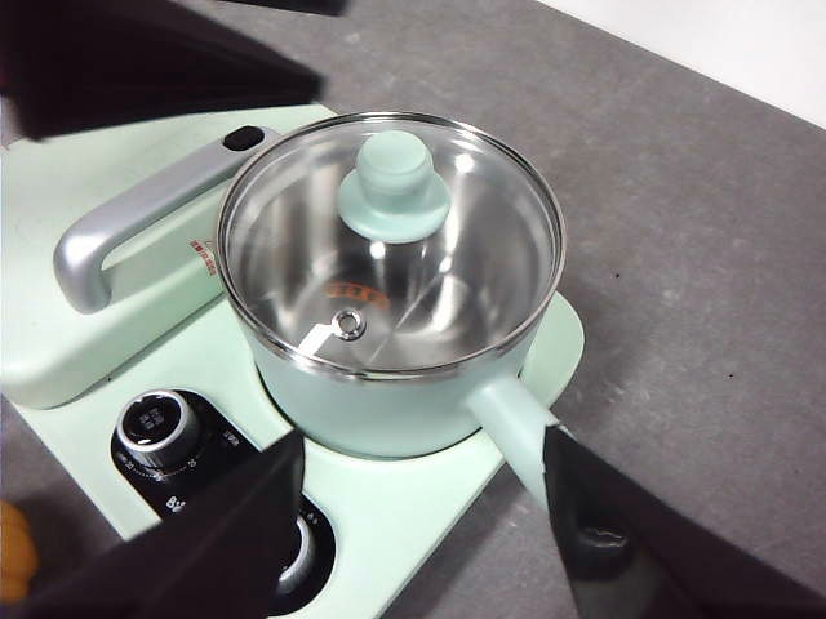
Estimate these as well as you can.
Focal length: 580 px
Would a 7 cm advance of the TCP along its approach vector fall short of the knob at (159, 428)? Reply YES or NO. YES
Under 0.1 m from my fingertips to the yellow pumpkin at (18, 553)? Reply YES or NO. NO
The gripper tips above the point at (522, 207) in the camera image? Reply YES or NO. NO
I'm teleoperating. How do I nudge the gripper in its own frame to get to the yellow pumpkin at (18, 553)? Left 19.9 cm / down 14.3 cm / forward 11.7 cm
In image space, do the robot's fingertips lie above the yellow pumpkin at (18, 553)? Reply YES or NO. YES
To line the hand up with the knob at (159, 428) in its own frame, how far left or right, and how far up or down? Left 12.6 cm / down 8.2 cm
